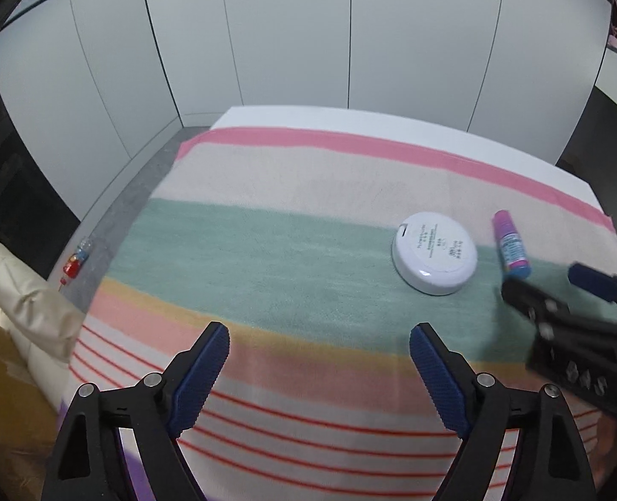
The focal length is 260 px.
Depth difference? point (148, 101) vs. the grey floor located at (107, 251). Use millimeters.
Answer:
by 144 mm
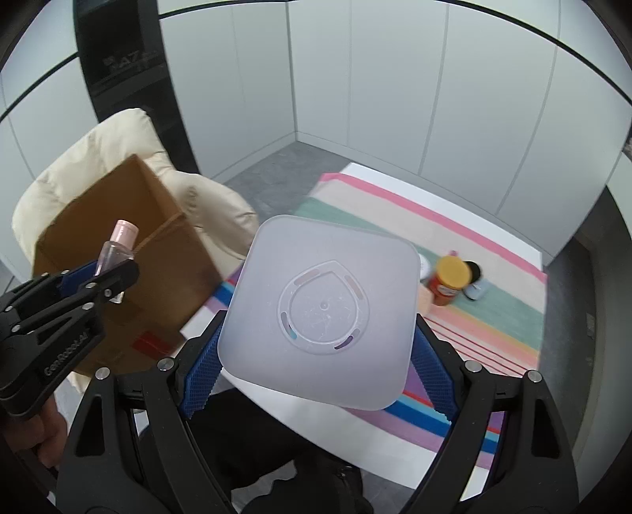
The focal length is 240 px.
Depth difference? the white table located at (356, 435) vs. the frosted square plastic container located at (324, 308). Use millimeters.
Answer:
by 142 mm
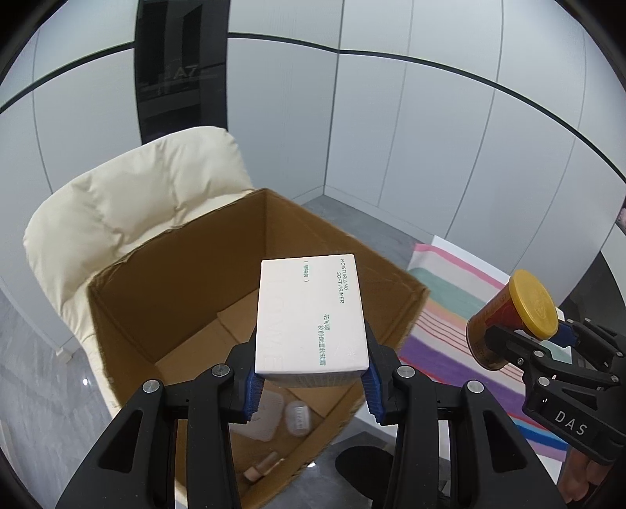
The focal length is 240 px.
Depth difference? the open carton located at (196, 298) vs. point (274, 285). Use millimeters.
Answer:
by 252 mm
